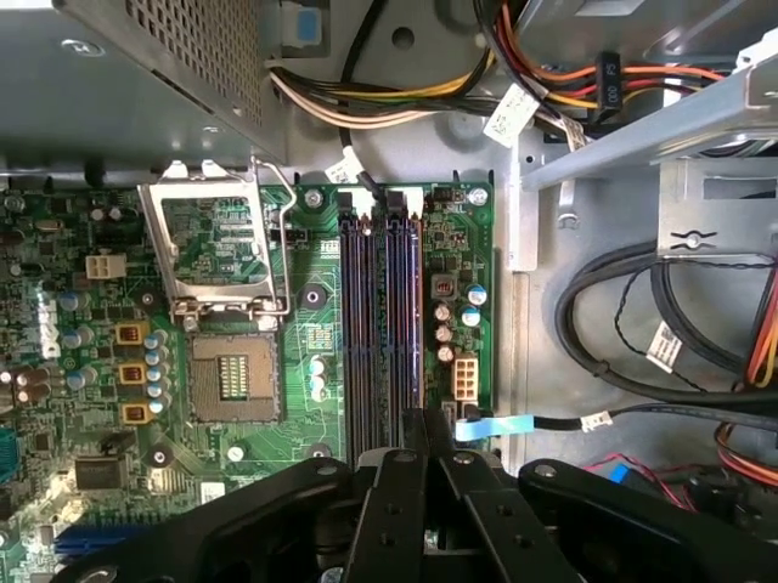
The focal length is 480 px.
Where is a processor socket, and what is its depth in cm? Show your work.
Pixel: (232, 378)
Edge pixels: (189, 378), (277, 378)
Apparent size = 277 − 189 = 88 px
True size ≈ 4.1 cm
Depth = focal length × true size ÷ apparent size = 480 × 4.1 ÷ 88 = 22.4 cm
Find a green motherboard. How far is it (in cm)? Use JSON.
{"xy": [73, 366], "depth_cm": 22.0}
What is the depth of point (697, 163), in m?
0.168
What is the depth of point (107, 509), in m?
0.228
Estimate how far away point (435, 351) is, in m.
0.212
